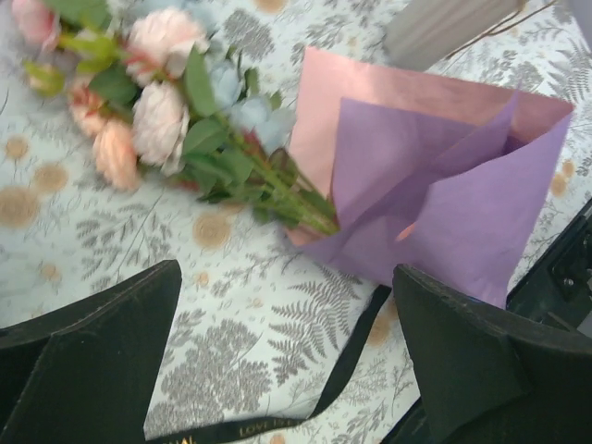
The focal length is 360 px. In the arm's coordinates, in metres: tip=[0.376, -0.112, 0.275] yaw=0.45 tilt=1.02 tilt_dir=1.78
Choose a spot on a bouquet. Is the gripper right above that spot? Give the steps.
Bouquet: pixel (167, 101)
Going straight down, the gripper lands at: (203, 264)
Gap right in the picture: about -0.046 m
Gap up in the picture: about 0.129 m
Picture right, in the arm's axes = (cos(yaw), sin(yaw)) = (cos(0.45), sin(0.45)) = (0.900, 0.435)
Picture up, in the arm's axes = (-sin(yaw), cos(yaw)) = (-0.435, 0.900)
Move = gap right * picture right + gap up * picture up = -0.046 * (0.900, 0.435) + 0.129 * (-0.435, 0.900) = (-0.098, 0.096) m
New position = tip + move = (0.376, -0.112) + (-0.098, 0.096) = (0.278, -0.016) m
Distance to move = sqrt((-0.098)^2 + 0.096^2) = 0.137 m
Lined up (within 0.02 m)? 0.137 >= 0.02, so no
